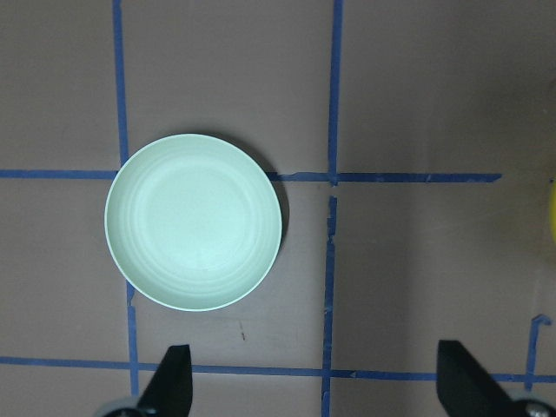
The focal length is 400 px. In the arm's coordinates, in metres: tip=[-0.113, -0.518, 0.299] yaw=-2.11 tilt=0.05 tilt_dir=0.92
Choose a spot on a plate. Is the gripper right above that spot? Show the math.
Plate: at (194, 217)
Spot straight below the gripper: (306, 230)
Offset right in the image ≈ -0.131 m
Offset up in the image ≈ 0.018 m
Image right, in the arm's axes = (cos(yaw), sin(yaw)) = (cos(-2.11), sin(-2.11)) = (-0.513, -0.858)
Image up, in the arm's axes = (-sin(yaw), cos(yaw)) = (0.858, -0.513)
Move = offset right * image right + offset up * image up = -0.131 * (-0.513, -0.858) + 0.018 * (0.858, -0.513) = (0.083, 0.103) m
New position = tip + move = (-0.113, -0.518) + (0.083, 0.103) = (-0.030, -0.415) m
Length of the move = sqrt(0.083^2 + 0.103^2) = 0.132 m
Lined up (within 0.02 m)? 0.132 >= 0.02, so no
